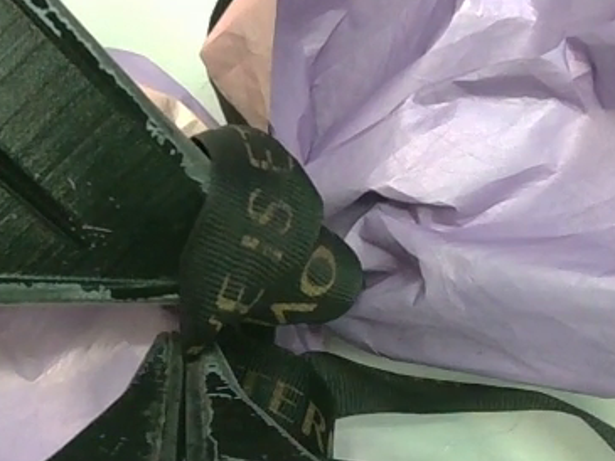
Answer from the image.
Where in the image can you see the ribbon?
268,253

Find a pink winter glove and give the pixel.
pink winter glove not visible

